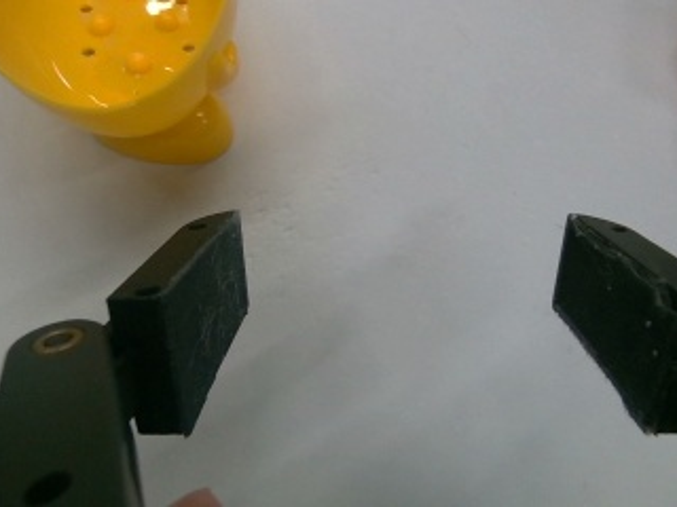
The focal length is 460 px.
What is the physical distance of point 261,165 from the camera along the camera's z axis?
0.173 metres

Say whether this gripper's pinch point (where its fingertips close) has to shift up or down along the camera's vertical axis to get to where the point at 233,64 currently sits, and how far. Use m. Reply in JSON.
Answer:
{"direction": "up", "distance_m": 0.053}

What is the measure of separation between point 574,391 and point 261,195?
0.418ft

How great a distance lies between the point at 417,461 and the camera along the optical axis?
13.5 centimetres

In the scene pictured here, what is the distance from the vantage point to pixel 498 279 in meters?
0.162

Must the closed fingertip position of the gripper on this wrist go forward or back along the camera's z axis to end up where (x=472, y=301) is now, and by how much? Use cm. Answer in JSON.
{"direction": "forward", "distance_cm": 5.1}

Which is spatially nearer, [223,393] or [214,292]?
[214,292]

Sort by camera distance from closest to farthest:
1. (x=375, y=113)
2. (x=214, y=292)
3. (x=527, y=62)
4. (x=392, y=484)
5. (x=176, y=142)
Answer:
(x=214, y=292), (x=392, y=484), (x=176, y=142), (x=375, y=113), (x=527, y=62)

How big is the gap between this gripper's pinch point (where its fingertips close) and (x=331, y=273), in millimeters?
54

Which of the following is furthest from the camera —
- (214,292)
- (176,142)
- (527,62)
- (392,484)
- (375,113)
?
(527,62)

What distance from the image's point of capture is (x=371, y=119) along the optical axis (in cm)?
18.7

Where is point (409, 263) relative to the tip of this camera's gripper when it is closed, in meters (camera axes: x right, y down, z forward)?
(0.013, 0.008, 0.055)

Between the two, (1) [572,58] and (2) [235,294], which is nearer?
(2) [235,294]

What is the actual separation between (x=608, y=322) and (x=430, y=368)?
0.229 ft

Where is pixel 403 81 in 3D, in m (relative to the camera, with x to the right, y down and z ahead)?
(0.028, -0.075, 0.198)

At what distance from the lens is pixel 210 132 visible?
0.530ft

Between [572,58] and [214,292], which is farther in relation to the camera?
[572,58]

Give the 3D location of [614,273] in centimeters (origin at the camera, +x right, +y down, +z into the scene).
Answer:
(5.2, 0.4, 8.3)

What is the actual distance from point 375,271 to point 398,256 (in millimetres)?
10

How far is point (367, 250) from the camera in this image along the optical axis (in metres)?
0.162

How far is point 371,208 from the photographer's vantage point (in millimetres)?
170

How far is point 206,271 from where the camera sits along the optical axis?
0.089m

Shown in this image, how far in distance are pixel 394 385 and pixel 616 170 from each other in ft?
0.451

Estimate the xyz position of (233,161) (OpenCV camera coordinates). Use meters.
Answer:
(-0.038, -0.034, 0.173)

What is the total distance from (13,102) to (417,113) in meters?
0.151

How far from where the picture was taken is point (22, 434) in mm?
58

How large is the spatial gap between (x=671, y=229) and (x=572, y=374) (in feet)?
0.276
